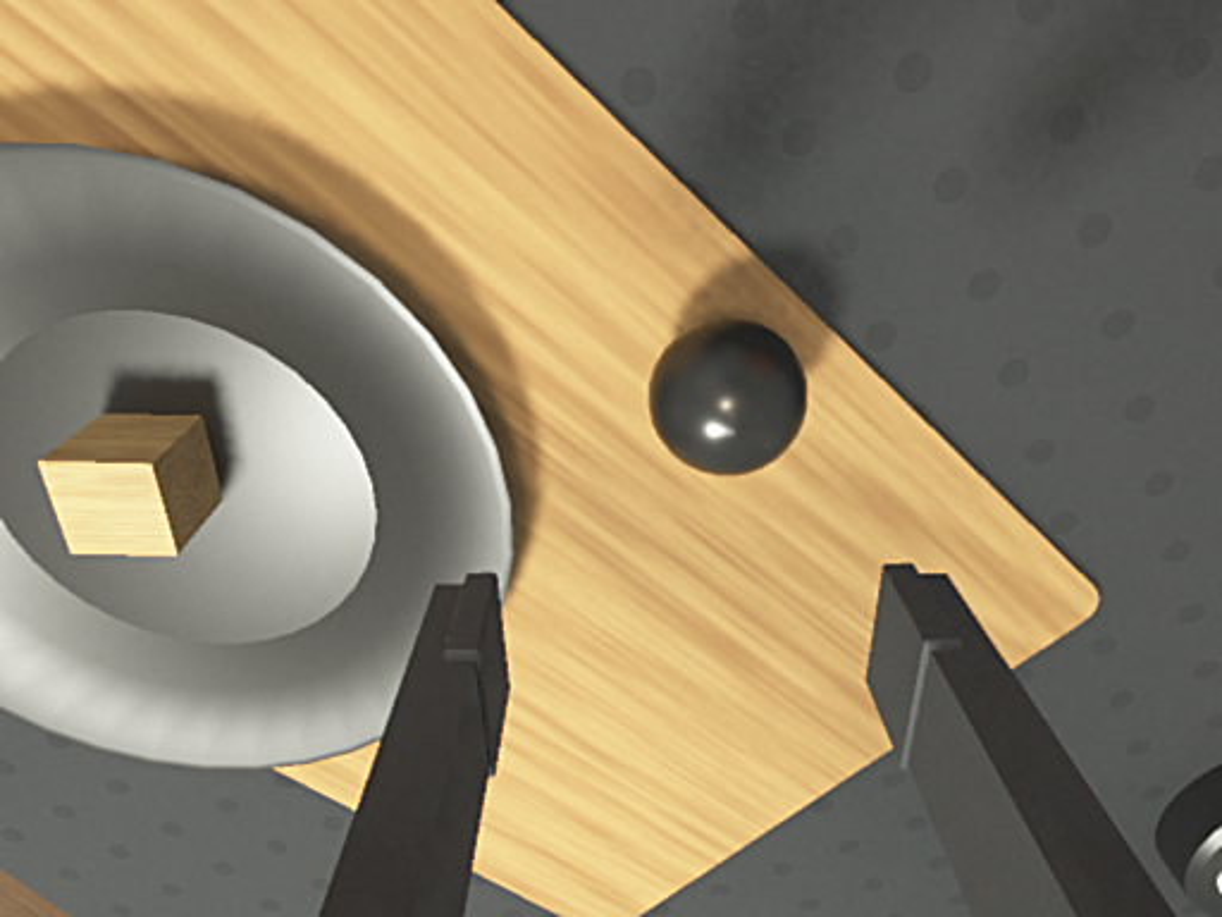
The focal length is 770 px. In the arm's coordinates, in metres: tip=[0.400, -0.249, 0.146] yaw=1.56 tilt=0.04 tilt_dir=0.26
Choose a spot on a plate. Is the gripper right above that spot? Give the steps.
Plate: at (294, 452)
Going straight down, the gripper lands at: (658, 419)
Offset right in the picture ≈ -0.110 m
Offset up in the picture ≈ -0.021 m
Picture right, in the arm's axes = (cos(yaw), sin(yaw)) = (cos(1.56), sin(1.56)) = (0.011, 1.000)
Picture up, in the arm's axes = (-sin(yaw), cos(yaw)) = (-1.000, 0.011)
Move = offset right × picture right + offset up × picture up = -0.110 × (0.011, 1.000) + (-0.021) × (-1.000, 0.011) = (0.020, -0.110) m
Goal = tip + move = (0.400, -0.249) + (0.020, -0.110) = (0.420, -0.359) m
Distance to move = √(0.020² + (-0.110)²) = 0.112 m
Lined up (within 0.02 m)? 0.112 ≥ 0.02, so no
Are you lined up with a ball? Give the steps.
Ball: at (729, 397)
Going straight down, the gripper lands at: (658, 419)
Offset right in the picture ≈ 0.016 m
Offset up in the picture ≈ 0.010 m
Picture right, in the arm's axes = (cos(yaw), sin(yaw)) = (cos(1.56), sin(1.56)) = (0.011, 1.000)
Picture up, in the arm's axes = (-sin(yaw), cos(yaw)) = (-1.000, 0.011)
Move = offset right × picture right + offset up × picture up = 0.016 × (0.011, 1.000) + 0.010 × (-1.000, 0.011) = (-0.010, 0.016) m
Goal = tip + move = (0.400, -0.249) + (-0.010, 0.016) = (0.390, -0.233) m
Distance to move = √((-0.010)² + 0.016²) = 0.019 m
Lined up (within 0.02 m)? 0.019 < 0.02, so yes
